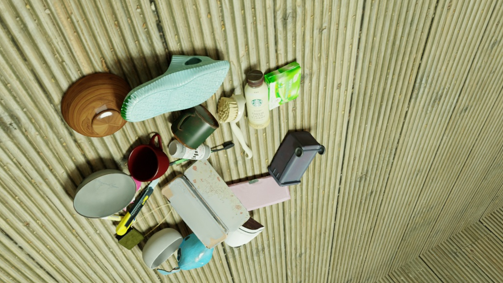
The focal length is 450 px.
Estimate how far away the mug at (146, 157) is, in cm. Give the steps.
Edges: (140, 145), (153, 180)
Physical size across the line of sight: about 8.9 cm
Apparent size = sqrt((153 - 140)^2 + (180 - 145)^2) = 37 px
Depth = focal length * physical size / apparent size = 450 * 8.9 / 37 = 108.2 cm
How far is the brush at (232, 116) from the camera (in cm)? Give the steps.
Edges: (238, 94), (247, 158)
Physical size across the line of sight: about 16.6 cm
Apparent size = sqrt((247 - 238)^2 + (158 - 94)^2) = 65 px
Depth = focal length * physical size / apparent size = 450 * 16.6 / 65 = 114.9 cm
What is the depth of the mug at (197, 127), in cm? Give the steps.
Edges: (207, 109), (177, 140)
Physical size across the line of sight: about 9.8 cm
Apparent size = sqrt((207 - 177)^2 + (140 - 109)^2) = 43 px
Depth = focal length * physical size / apparent size = 450 * 9.8 / 43 = 102.6 cm
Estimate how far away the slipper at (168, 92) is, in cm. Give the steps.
Edges: (124, 99), (228, 71)
Physical size across the line of sight: about 22.5 cm
Apparent size = sqrt((228 - 124)^2 + (99 - 71)^2) = 108 px
Depth = focal length * physical size / apparent size = 450 * 22.5 / 108 = 93.8 cm
